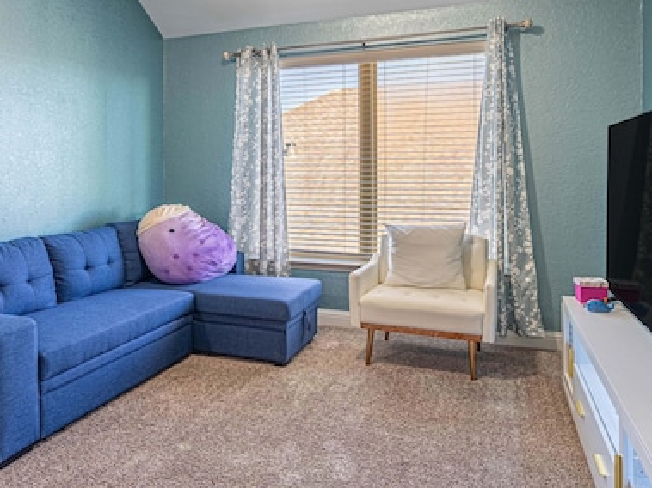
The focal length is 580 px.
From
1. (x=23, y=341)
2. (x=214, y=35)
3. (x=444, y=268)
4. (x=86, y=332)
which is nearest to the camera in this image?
(x=23, y=341)

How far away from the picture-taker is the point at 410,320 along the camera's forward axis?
3440mm

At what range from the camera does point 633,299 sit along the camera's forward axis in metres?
2.47

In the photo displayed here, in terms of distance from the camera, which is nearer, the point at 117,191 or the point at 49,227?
the point at 49,227

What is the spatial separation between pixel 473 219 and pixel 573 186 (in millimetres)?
650

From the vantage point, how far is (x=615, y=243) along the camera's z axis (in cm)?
274

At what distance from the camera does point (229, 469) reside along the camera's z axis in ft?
7.63

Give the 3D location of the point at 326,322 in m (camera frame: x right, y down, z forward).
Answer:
(-0.02, 0.59, 4.50)

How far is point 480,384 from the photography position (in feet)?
11.0

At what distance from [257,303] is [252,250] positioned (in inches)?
42.6

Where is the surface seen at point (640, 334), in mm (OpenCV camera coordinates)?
(1254, 354, 2515)

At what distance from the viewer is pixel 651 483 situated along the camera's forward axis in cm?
156

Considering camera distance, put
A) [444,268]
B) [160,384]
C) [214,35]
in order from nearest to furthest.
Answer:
1. [160,384]
2. [444,268]
3. [214,35]

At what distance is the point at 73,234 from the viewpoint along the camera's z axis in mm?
3455

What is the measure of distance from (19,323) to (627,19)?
152 inches

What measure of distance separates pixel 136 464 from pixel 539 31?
11.5 ft

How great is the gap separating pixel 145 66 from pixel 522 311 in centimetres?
332

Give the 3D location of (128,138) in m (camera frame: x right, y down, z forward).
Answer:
(-1.52, -0.81, 4.24)

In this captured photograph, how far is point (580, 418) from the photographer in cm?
266

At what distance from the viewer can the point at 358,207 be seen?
4.49 meters

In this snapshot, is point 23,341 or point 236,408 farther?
point 236,408

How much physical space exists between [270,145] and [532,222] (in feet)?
6.31

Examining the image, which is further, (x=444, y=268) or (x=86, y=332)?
(x=444, y=268)
